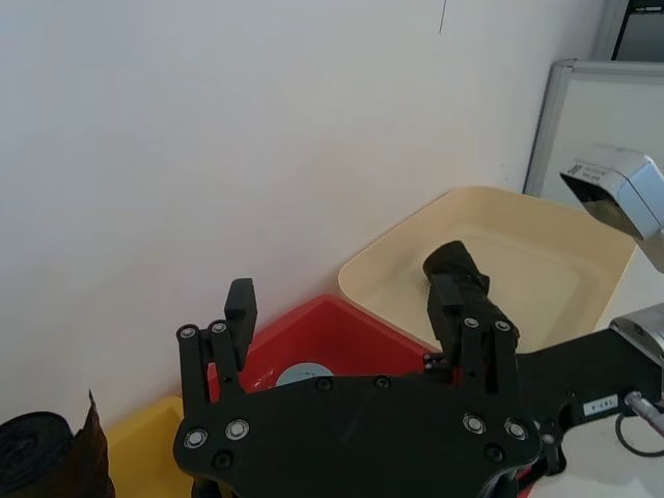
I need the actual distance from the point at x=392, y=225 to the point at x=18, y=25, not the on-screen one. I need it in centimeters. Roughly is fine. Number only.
44

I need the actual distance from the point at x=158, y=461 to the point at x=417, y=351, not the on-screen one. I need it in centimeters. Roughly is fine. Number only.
24

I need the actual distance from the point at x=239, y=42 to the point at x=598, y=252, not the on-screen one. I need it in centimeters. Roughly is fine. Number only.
57

